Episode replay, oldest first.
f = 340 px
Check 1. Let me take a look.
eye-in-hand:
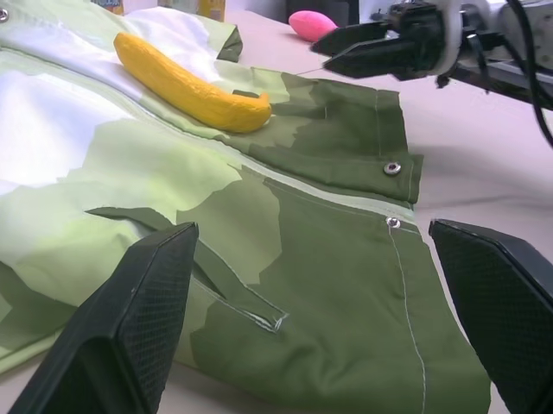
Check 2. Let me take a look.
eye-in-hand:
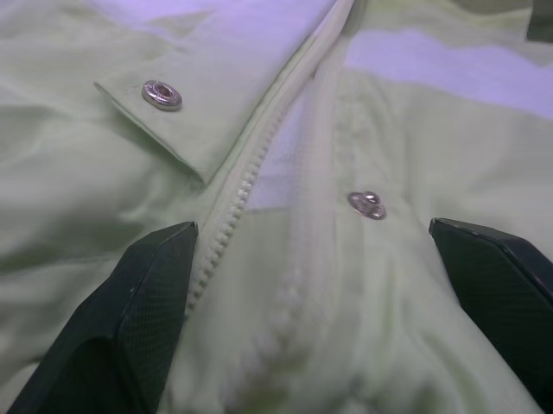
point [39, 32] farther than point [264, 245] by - 1.6in
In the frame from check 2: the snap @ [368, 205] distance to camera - 3.8in
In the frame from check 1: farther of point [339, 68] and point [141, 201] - Point [339, 68]
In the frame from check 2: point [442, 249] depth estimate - 3.5in
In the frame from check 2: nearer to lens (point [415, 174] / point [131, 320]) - Point [131, 320]
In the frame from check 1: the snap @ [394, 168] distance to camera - 11.2in
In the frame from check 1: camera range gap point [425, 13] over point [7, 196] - 5.4in
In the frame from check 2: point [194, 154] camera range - 4.0in
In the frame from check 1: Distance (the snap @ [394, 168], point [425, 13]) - 4.9in
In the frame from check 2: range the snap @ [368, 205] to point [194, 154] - 2.1in
